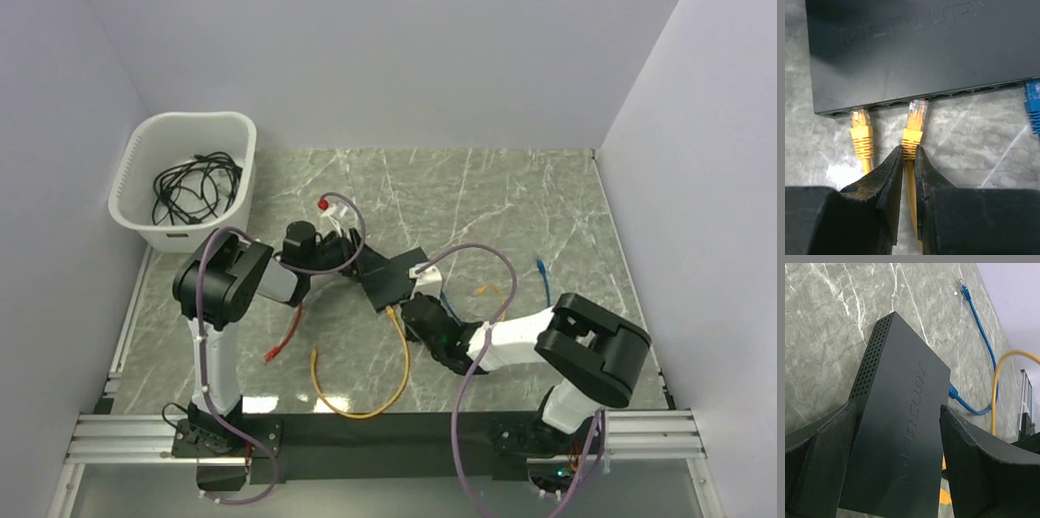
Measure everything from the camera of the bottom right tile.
The sideways correction needed to align the end effector with the switch seen at 896,409 is 0.2 centimetres to the left.
